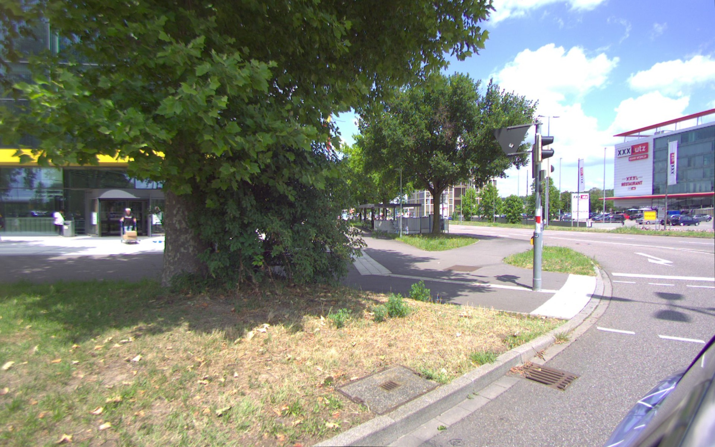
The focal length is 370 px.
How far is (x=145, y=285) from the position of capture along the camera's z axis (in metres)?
6.95

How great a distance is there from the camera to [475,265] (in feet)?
38.7

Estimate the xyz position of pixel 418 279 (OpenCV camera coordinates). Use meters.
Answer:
(1.69, 1.49, 9.49)

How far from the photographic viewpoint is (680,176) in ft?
146

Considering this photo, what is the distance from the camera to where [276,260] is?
657cm

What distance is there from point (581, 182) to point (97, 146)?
7095 centimetres

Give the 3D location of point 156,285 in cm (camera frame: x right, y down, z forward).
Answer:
(-317, 103, 599)

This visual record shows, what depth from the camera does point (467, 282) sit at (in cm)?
885

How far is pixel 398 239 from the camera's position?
24.2 metres

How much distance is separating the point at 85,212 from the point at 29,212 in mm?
38409

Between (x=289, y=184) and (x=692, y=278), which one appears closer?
(x=289, y=184)

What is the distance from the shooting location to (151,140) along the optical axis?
13.5ft

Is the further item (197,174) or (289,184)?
(289,184)

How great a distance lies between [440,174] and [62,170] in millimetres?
20603

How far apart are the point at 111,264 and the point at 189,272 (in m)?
9.85

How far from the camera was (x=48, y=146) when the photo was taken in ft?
11.0

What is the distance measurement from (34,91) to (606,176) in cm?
7877

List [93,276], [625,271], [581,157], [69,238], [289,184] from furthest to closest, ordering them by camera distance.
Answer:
[581,157], [69,238], [93,276], [625,271], [289,184]

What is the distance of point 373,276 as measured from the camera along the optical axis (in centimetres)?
1005

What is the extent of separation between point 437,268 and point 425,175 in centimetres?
1646

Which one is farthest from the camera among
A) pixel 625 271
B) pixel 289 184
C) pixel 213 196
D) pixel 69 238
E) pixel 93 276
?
pixel 69 238

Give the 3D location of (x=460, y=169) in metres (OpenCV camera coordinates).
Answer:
(6.26, -2.78, 21.49)

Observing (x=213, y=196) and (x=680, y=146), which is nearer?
(x=213, y=196)
